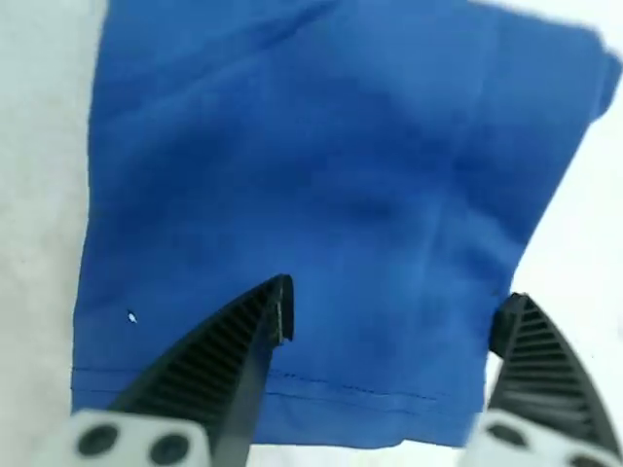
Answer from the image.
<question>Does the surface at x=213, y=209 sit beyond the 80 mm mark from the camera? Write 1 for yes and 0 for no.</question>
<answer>1</answer>
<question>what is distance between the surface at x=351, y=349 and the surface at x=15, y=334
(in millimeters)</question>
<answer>144</answer>
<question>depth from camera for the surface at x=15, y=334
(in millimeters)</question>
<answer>188</answer>
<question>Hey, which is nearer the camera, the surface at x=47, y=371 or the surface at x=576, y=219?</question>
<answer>surface at x=576, y=219</answer>
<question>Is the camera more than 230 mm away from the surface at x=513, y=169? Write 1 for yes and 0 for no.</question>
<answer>0</answer>
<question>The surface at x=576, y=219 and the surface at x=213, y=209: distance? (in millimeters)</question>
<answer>137</answer>
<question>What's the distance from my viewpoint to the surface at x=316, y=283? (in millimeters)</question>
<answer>173</answer>
